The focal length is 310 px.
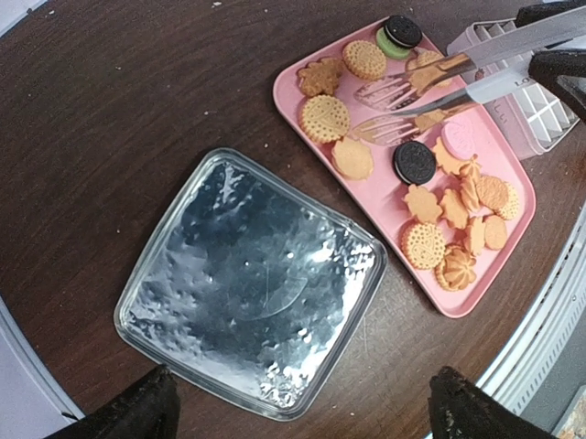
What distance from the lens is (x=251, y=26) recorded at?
0.27 m

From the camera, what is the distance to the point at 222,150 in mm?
251

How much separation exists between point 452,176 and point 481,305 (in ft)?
0.49

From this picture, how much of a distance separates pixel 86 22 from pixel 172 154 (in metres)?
0.21

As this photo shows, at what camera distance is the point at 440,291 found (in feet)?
0.95

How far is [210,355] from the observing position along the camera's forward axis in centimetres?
23.8

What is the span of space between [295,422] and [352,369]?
7.5cm

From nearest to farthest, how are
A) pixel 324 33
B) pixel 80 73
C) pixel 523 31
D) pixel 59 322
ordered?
pixel 523 31 < pixel 59 322 < pixel 80 73 < pixel 324 33

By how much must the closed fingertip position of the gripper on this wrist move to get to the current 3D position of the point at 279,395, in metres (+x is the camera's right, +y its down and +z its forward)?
(-0.020, 0.094, 0.153)

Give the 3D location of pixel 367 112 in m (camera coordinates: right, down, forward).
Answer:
(0.066, -0.115, 0.286)

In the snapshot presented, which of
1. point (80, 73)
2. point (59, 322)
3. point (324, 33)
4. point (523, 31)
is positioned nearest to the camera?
point (523, 31)

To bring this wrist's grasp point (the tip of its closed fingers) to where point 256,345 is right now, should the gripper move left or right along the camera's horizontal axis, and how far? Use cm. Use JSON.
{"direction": "left", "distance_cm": 3.9}

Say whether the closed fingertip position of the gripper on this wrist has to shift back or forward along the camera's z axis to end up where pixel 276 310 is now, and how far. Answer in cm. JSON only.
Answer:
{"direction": "forward", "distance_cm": 16.1}

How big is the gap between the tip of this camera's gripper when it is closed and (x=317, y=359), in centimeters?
17.5

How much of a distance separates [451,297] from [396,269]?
0.08m

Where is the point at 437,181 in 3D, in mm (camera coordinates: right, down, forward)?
(142, -50, 300)

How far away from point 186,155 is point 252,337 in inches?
6.50

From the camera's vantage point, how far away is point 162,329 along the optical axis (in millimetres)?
231

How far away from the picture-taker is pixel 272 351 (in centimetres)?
24.9

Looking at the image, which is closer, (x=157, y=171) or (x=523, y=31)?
(x=523, y=31)

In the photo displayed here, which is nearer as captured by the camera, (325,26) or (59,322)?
(59,322)

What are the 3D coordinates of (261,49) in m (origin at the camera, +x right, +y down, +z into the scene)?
(-0.040, -0.180, 0.273)

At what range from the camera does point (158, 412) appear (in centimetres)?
7.9

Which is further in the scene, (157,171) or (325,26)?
(325,26)

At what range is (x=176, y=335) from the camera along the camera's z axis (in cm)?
23.3

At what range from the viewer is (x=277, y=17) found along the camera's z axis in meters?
0.28

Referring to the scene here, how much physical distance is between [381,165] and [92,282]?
0.28 meters
